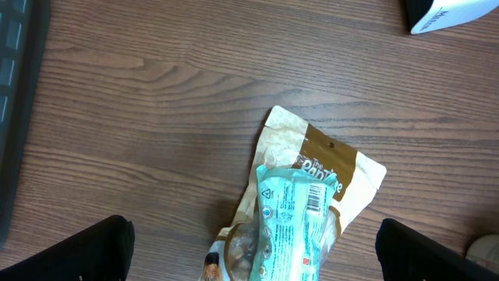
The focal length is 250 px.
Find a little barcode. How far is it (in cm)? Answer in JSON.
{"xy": [316, 188], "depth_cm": 24.5}
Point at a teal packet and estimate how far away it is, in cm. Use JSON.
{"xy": [295, 195], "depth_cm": 24.3}
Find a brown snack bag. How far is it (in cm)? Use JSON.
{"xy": [293, 147], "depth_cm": 26.2}
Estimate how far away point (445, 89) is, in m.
0.297
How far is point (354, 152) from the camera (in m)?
0.289
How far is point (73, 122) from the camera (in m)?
0.297
